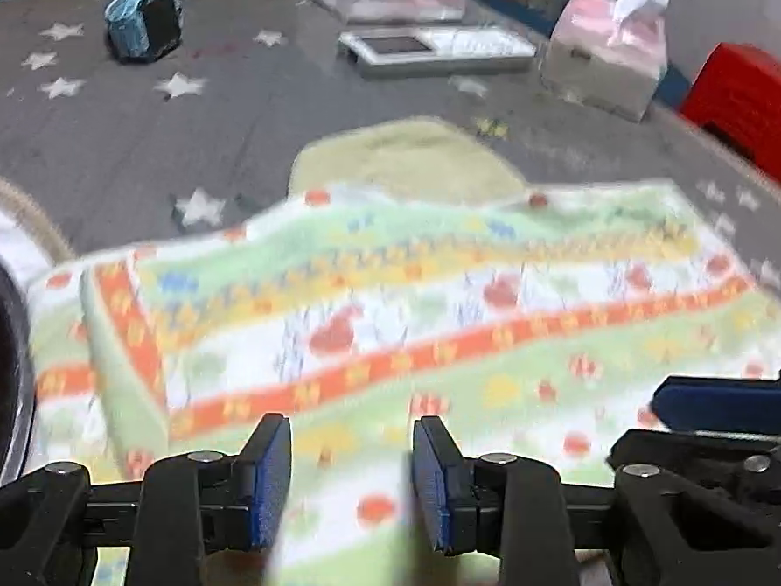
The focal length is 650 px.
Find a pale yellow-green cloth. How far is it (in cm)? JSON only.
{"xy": [407, 165], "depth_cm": 29.9}
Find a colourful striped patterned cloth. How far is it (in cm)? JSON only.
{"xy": [421, 305], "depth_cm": 21.9}
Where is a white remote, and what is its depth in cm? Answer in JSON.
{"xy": [438, 52], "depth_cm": 43.3}
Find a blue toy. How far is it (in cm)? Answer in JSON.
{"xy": [145, 21], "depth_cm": 36.3}
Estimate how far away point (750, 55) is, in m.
1.196
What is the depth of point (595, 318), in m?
0.235
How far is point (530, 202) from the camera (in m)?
0.290
